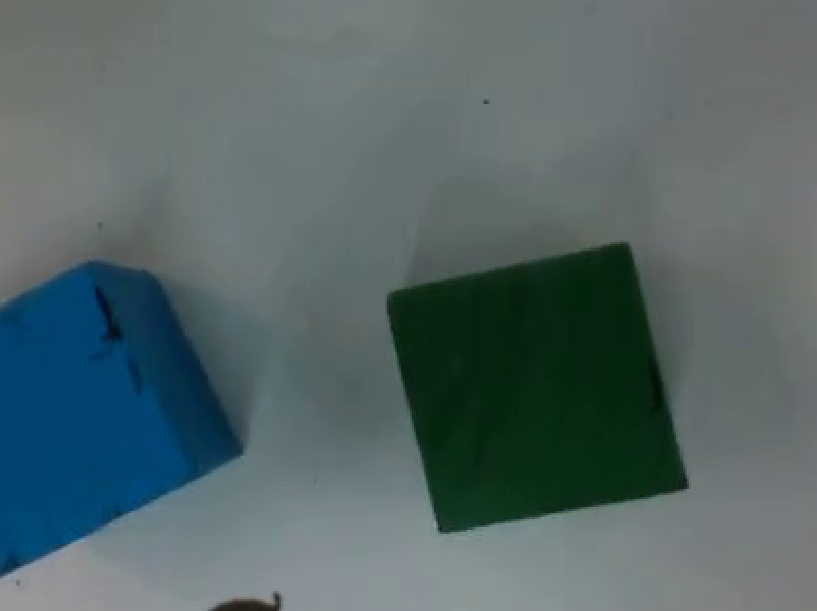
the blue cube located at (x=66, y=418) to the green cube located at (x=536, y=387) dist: 0.09 metres
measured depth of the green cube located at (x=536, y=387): 0.24 metres
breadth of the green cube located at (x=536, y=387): 0.05 metres
